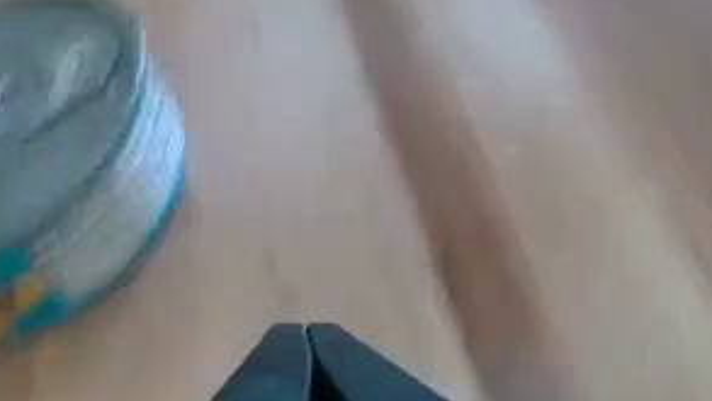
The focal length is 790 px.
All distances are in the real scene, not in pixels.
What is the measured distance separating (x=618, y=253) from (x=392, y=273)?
0.137ft

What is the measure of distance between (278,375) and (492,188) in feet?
0.308

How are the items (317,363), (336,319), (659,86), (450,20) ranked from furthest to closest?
(450,20) → (659,86) → (336,319) → (317,363)

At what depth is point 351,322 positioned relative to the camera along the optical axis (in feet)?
0.510

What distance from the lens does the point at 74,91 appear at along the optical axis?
0.182 metres

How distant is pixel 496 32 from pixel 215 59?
0.073 m

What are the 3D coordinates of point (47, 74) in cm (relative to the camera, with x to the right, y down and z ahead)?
(-7.6, -3.1, 18.7)

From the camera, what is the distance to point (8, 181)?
0.550 ft

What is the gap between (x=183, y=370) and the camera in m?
0.155

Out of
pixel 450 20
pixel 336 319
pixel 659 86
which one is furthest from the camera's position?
pixel 450 20

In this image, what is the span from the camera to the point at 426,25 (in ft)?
0.668

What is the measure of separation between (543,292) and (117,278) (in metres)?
0.089

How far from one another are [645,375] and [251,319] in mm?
72

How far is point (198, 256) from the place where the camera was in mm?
172

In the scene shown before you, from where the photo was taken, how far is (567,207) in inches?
6.41

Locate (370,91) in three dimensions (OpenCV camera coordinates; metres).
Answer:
(0.003, -0.026, 0.193)

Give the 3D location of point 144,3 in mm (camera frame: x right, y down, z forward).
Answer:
(-64, -60, 235)

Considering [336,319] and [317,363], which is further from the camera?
[336,319]

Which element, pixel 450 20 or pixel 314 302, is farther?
pixel 450 20

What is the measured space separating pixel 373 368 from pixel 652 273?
0.080 metres

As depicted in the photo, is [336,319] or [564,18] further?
[564,18]

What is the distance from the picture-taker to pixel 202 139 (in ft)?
0.636

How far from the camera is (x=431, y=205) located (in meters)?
0.169
